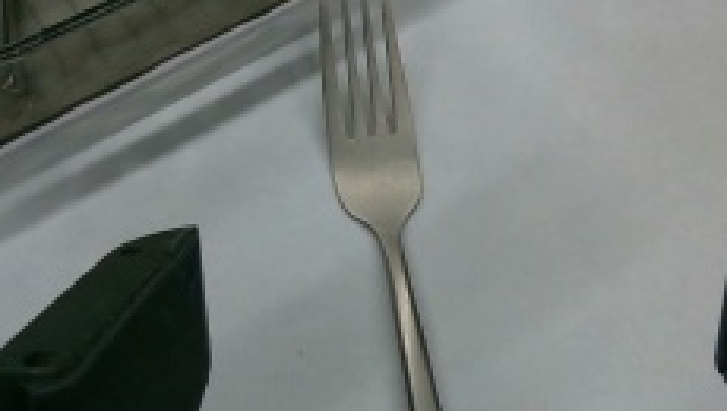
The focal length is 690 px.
Tell me the distance from the viewpoint to the spot at (279, 115). (Unit: metres) Tell me briefly. Answer: The camera is separated from the spot at (279, 115) by 0.193 m.
the depth at the spot at (583, 39), in metres? Tell me briefly. Answer: The camera sees the spot at (583, 39) at a depth of 0.204 m.
How much distance separates the camera from the spot at (570, 251), in metres? Tell me briefly. Answer: The depth of the spot at (570, 251) is 0.179 m.
For this image, determine the depth of the spot at (165, 355). (Unit: metres) Tell me briefly. Answer: The distance between the lens and the spot at (165, 355) is 0.085 m.
